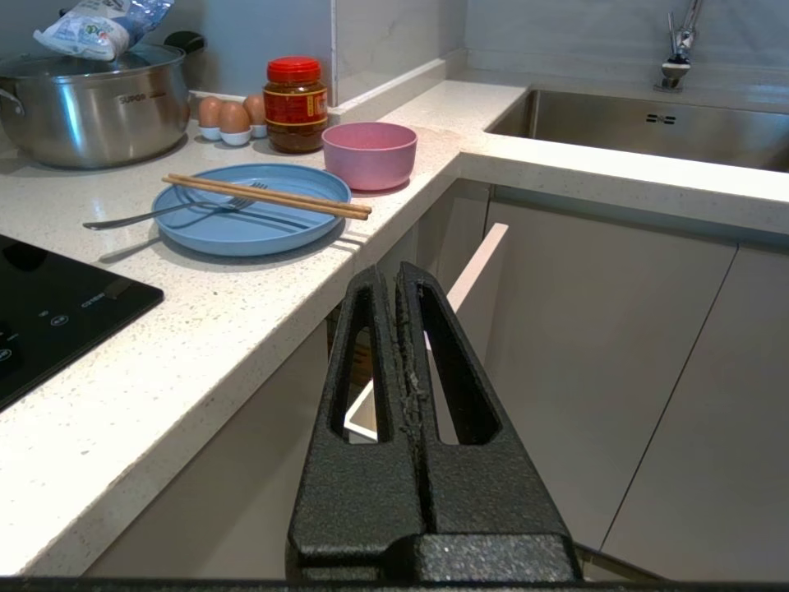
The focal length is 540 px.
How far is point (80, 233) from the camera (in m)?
0.54
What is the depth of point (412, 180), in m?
0.66
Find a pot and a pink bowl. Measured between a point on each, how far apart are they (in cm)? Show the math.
Pot: at (94, 113), depth ≈ 63.2 cm
Pink bowl: at (363, 153), depth ≈ 59.3 cm
Offset in the image plane ≈ 32.2 cm
Depth offset = 63.2 − 59.3 = 3.9 cm
Distance = √(offset in the image plane² + depth offset²) = √(32.2² + 3.9²) = 32.4 cm
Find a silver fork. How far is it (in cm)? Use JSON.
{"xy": [236, 204], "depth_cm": 58.0}
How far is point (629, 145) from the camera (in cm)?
106.1
